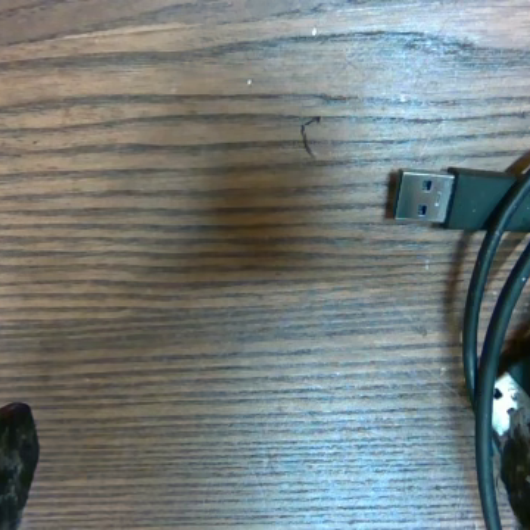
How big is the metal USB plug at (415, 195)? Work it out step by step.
Real span ~ 1.3 cm
Edges: (397, 194), (449, 199)
Span in pixels = sqrt((449 - 397)**2 + (199 - 194)**2) = 52 px
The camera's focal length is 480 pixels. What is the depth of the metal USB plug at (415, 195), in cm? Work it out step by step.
Distance from the camera = focal length * real span / span in pixels = 480 * 1.3 / 52 = 12.0 cm
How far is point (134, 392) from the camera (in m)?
0.137
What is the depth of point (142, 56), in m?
0.118
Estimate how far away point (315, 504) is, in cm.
14.3
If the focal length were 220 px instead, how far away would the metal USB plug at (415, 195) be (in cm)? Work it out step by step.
Distance from the camera = focal length * real span / span in pixels = 220 * 1.3 / 52 = 5.5 cm
